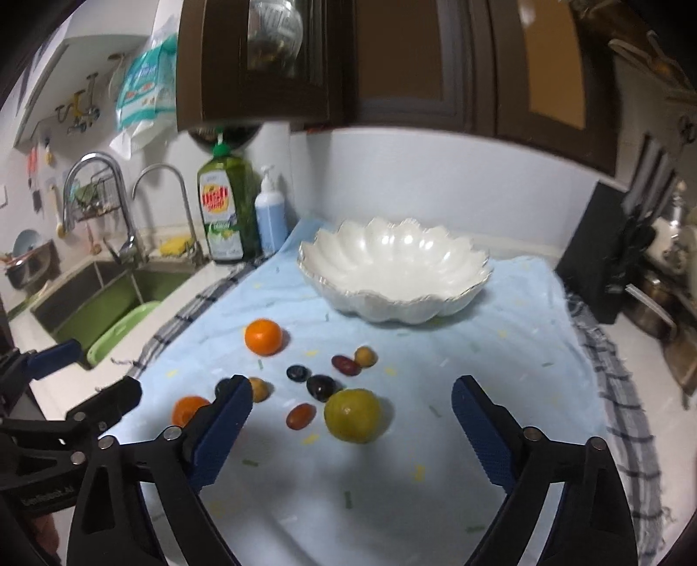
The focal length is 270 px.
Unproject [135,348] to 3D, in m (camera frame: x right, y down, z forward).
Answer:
(-0.321, 0.073, 0.296)

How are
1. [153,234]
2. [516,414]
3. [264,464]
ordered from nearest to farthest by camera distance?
1. [264,464]
2. [516,414]
3. [153,234]

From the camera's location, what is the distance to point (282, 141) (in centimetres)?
46.2

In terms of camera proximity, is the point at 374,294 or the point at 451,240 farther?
the point at 451,240

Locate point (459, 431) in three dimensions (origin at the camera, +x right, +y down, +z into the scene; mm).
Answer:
(96, 118, 207)

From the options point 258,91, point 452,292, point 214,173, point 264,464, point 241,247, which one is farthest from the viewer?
point 241,247

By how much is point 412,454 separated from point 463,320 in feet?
0.68

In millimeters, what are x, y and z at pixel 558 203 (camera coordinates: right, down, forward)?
(422, -198, 405)

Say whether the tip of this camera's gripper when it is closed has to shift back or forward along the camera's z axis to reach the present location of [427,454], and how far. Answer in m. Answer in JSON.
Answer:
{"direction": "forward", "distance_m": 0.063}

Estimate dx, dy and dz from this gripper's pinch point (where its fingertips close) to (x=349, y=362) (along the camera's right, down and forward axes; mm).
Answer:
(-4, 29, 144)

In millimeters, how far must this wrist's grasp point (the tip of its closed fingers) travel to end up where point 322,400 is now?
130

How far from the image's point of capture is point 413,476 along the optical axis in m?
0.18

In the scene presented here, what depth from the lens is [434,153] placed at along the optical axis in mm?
425

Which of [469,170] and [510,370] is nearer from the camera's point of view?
[510,370]

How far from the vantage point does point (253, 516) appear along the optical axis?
142 mm

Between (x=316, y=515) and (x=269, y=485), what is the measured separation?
0.04m

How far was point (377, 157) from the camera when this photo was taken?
0.45 m

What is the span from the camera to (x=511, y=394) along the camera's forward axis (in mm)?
233

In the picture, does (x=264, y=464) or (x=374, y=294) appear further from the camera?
(x=374, y=294)

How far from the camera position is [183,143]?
486 mm

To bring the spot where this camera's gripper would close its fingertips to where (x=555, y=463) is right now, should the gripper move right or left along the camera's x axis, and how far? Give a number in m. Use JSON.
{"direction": "right", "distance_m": 0.056}

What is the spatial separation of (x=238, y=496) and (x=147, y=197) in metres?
0.82

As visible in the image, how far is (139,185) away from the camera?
57.1 cm

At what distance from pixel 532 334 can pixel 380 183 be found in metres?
0.38

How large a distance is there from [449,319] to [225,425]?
1.046ft

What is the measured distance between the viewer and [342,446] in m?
0.20

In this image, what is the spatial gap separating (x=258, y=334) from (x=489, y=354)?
27.0cm
